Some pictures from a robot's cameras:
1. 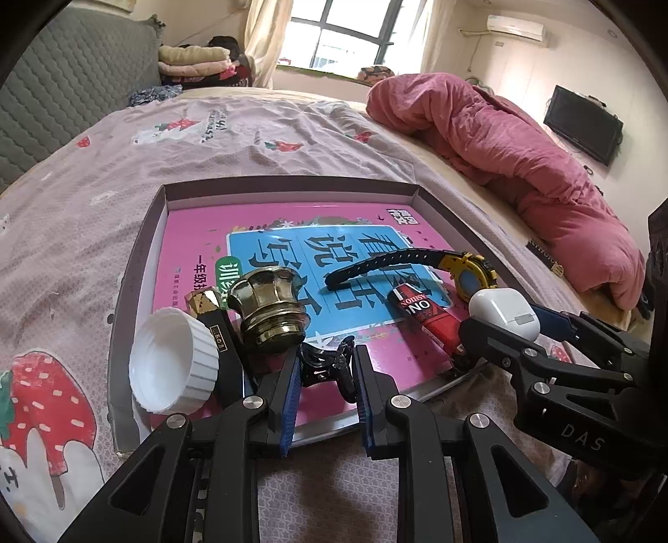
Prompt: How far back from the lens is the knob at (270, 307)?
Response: around 5 in

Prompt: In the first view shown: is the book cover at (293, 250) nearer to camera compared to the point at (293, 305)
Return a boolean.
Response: false

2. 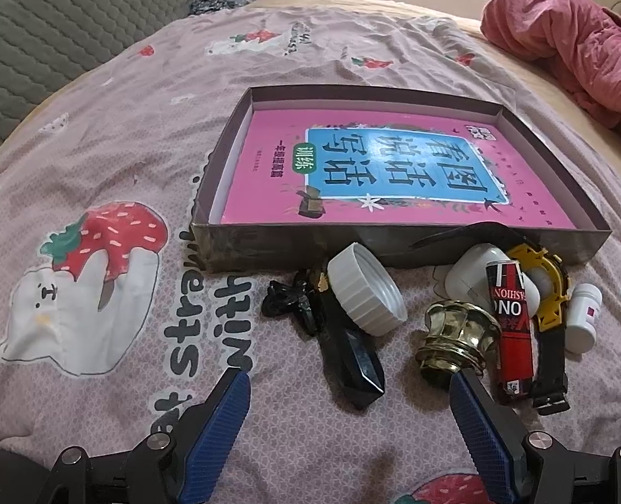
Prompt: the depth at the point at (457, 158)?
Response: around 11 in

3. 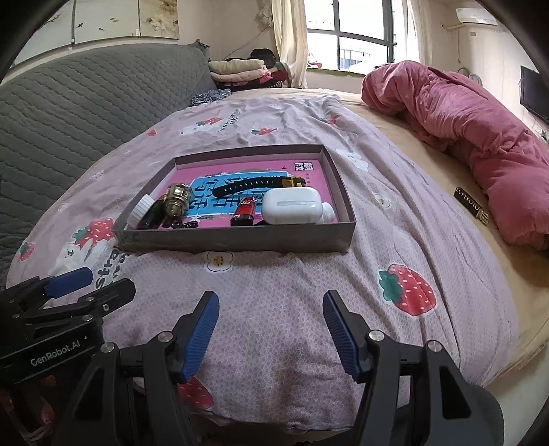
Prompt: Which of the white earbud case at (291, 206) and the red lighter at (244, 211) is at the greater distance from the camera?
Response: the red lighter

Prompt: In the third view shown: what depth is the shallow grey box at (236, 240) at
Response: around 8 in

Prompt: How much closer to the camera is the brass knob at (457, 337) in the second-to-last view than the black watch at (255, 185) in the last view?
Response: 6 in

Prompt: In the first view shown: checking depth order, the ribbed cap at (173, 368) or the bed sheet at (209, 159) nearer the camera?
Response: the ribbed cap

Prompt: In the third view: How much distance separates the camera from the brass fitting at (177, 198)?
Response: around 10 in

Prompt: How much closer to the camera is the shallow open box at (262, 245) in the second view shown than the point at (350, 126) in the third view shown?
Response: 12 in

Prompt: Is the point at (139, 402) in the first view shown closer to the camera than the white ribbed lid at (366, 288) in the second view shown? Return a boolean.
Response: true

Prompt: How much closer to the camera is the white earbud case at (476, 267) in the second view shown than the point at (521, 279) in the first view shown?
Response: 4 in

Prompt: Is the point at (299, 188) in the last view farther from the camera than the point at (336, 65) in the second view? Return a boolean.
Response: false

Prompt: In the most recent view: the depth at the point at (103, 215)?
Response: around 12 in

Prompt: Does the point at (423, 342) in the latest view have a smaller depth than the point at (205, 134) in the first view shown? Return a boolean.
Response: true

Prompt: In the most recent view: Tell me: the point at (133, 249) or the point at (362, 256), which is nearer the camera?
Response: the point at (362, 256)

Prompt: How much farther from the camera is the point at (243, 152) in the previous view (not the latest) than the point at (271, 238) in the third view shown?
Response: 3 in

